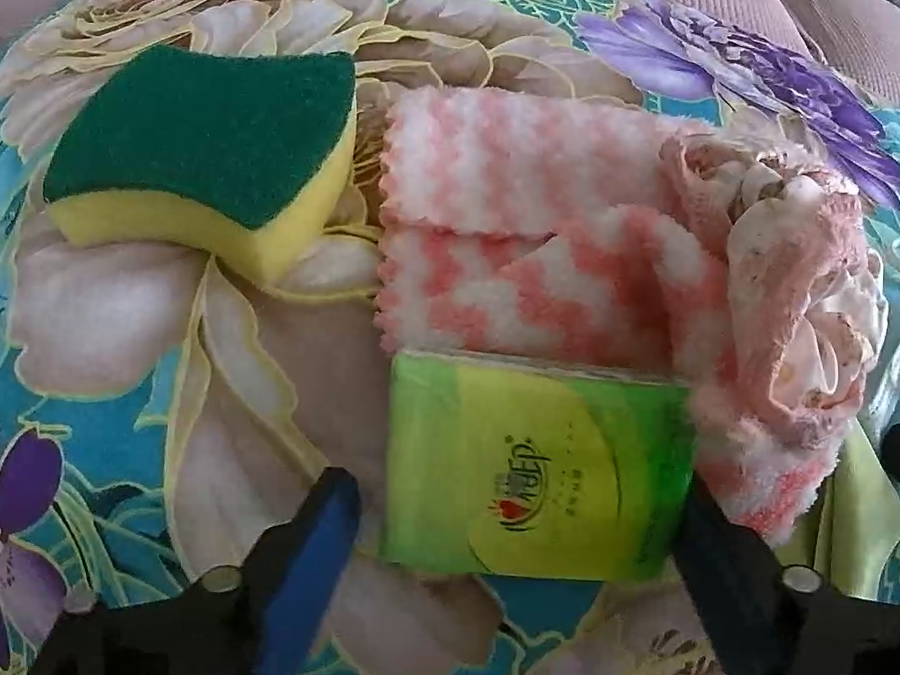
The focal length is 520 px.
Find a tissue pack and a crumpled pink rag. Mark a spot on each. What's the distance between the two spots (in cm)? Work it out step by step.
Tissue pack: at (538, 466), depth ≈ 10.0 cm
Crumpled pink rag: at (788, 268), depth ≈ 8.1 cm
Difference in the image plane ≈ 5.7 cm
Depth difference = 10.0 - 8.1 = 1.9 cm
Distance = √(difference in the image plane² + depth difference²) = √(5.7² + 1.9²) = 6.0 cm
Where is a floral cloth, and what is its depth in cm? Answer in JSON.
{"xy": [86, 285], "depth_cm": 12.7}
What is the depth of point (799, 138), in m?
0.217
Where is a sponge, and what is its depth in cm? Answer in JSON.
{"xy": [203, 158], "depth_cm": 11.9}
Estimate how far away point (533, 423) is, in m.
0.099
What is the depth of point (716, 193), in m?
0.112
